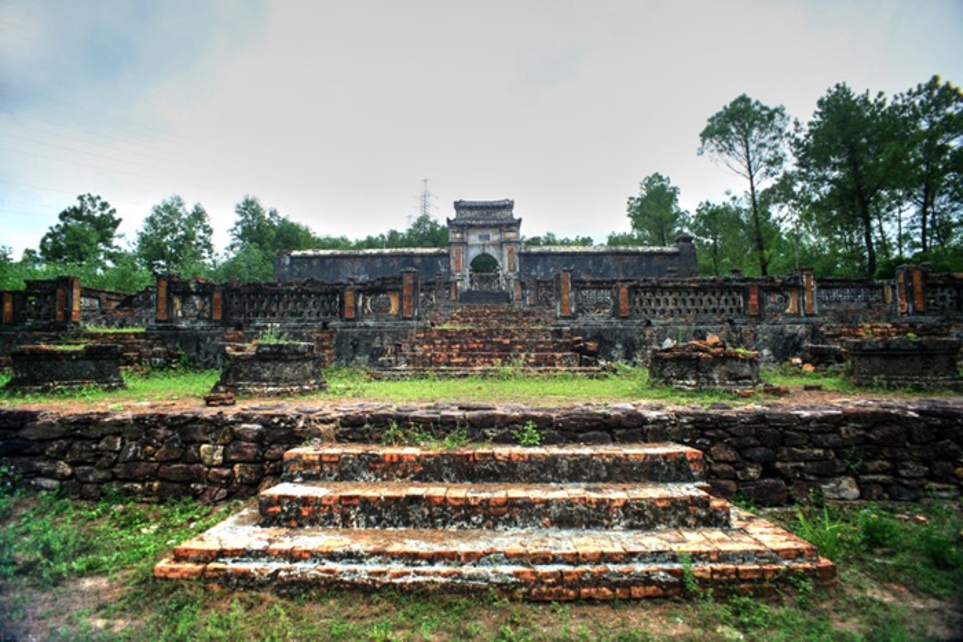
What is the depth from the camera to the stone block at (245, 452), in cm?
439.8
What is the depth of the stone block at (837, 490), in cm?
434.0
